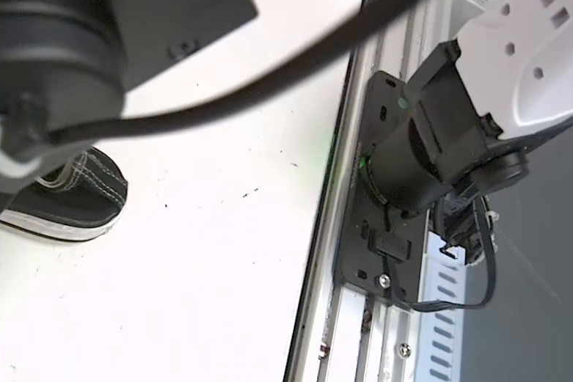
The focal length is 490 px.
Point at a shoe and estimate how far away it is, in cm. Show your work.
Pixel: (66, 207)
Edge pixels: (27, 232), (122, 175)
Apparent span = sqrt((122 - 27)**2 + (232 - 175)**2) = 111 px
Actual span ~ 6.6 cm
Distance = focal length * actual span / apparent span = 490 * 6.6 / 111 = 29.1 cm
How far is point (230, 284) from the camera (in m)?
0.352
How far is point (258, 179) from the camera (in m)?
0.388
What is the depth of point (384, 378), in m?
0.361
